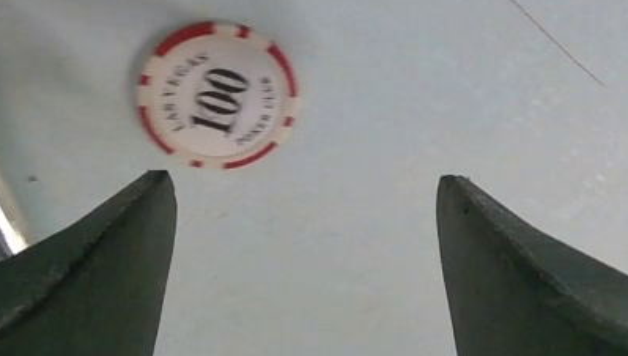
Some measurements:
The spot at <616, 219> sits 21.2 centimetres from the camera.
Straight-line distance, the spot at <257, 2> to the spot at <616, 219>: 13.1 centimetres.
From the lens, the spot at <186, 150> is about 17.8 centimetres away.
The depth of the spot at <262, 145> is 18.1 centimetres.
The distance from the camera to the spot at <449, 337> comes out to 22.8 centimetres.
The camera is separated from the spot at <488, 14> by 17.0 centimetres.
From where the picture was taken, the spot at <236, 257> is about 19.9 centimetres away.
